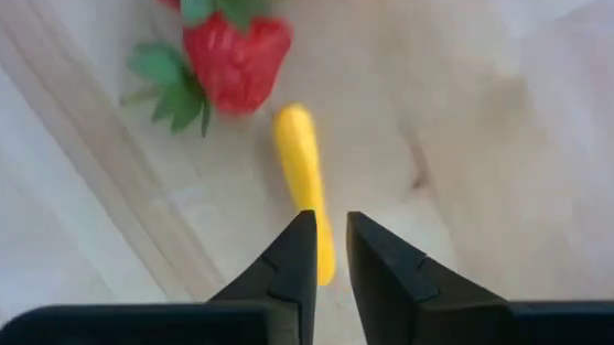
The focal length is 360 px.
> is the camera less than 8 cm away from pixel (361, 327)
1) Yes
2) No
2
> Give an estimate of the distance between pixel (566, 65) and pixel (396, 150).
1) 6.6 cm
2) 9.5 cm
1
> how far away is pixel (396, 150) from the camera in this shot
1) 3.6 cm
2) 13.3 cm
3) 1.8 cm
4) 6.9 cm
2
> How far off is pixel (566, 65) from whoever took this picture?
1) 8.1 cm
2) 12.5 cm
2
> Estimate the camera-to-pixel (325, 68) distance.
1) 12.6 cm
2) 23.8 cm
1
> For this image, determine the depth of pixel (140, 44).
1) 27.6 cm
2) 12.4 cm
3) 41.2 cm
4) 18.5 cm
2
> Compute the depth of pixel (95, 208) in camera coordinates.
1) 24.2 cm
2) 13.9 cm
2
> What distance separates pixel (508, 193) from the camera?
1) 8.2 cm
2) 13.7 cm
2
